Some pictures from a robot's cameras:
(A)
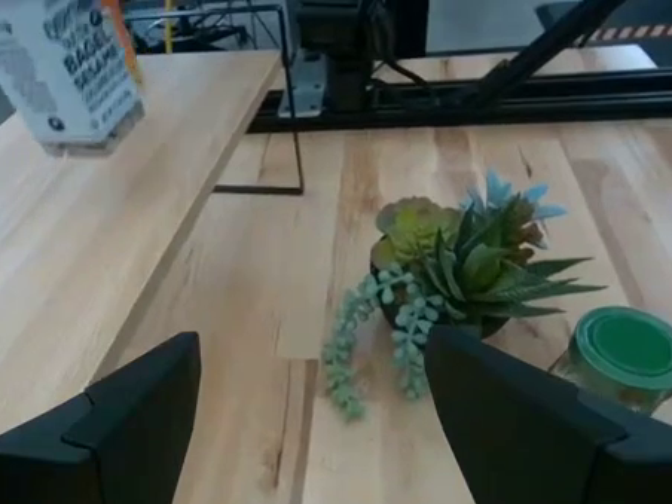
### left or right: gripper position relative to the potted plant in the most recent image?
left

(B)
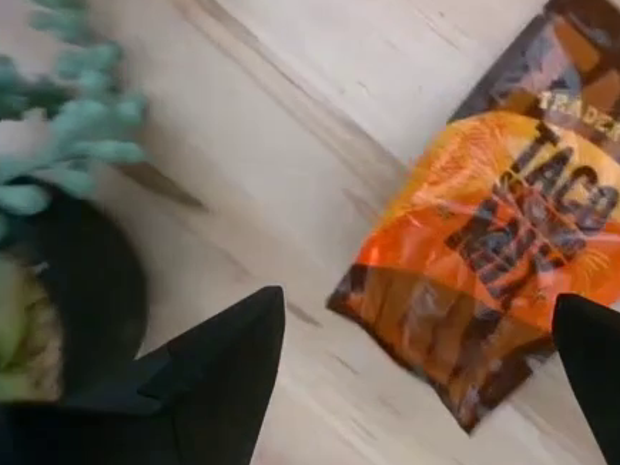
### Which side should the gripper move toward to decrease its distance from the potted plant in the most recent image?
left

